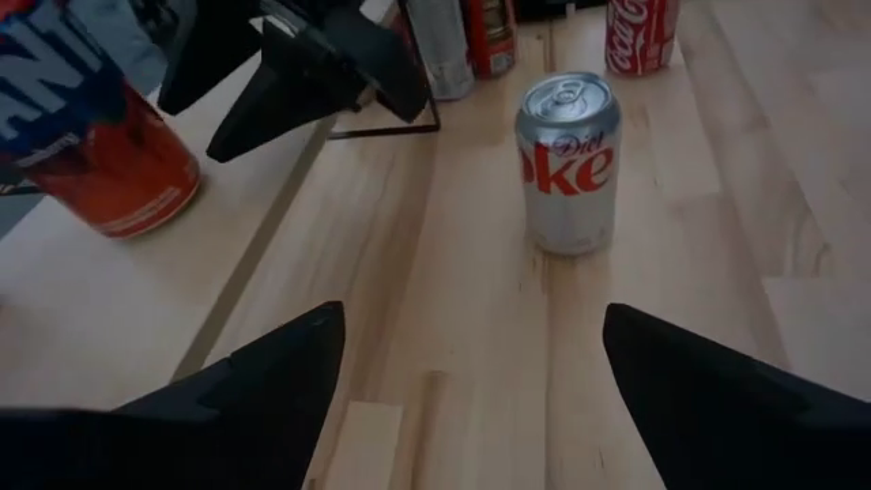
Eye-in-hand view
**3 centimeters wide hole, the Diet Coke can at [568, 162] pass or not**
Nope.

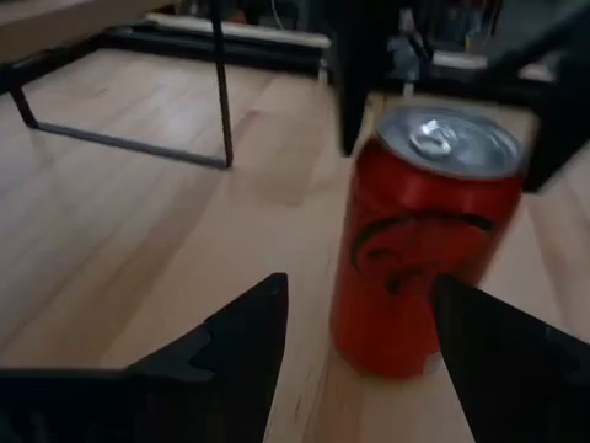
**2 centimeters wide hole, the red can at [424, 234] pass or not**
Nope.

